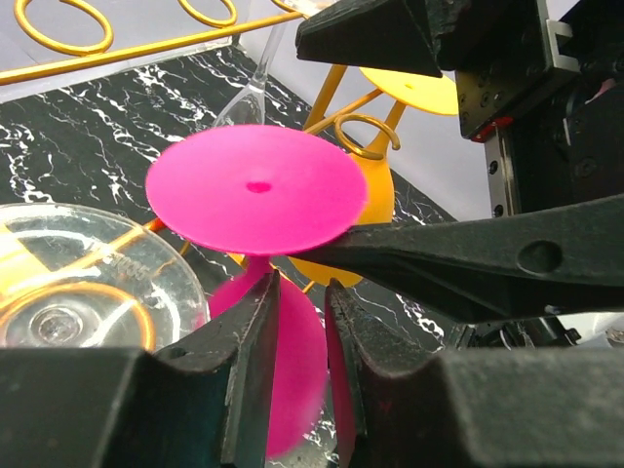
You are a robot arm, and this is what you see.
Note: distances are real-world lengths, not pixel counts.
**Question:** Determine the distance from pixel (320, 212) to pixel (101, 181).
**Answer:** 48 centimeters

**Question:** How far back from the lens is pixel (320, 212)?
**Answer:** 13 centimeters

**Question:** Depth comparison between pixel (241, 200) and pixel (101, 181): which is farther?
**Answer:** pixel (101, 181)

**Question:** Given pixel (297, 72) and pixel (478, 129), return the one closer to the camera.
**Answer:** pixel (478, 129)

